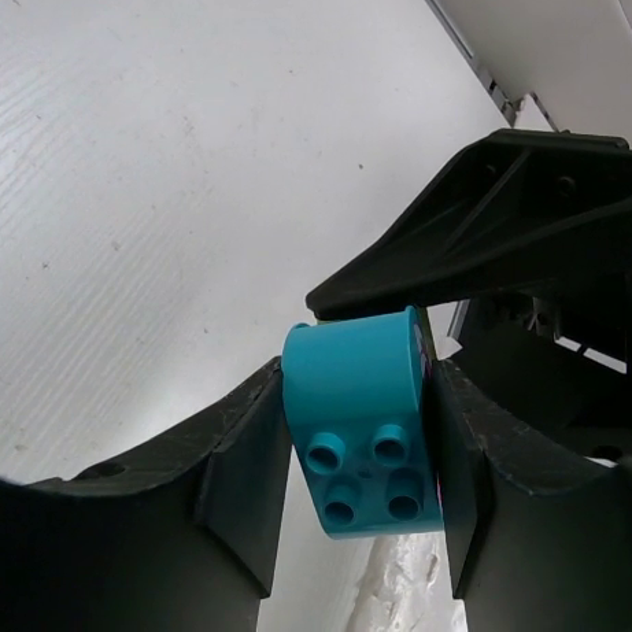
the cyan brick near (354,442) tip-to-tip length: 5.5 centimetres
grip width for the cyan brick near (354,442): 3.2 centimetres
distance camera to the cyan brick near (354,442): 12.9 centimetres
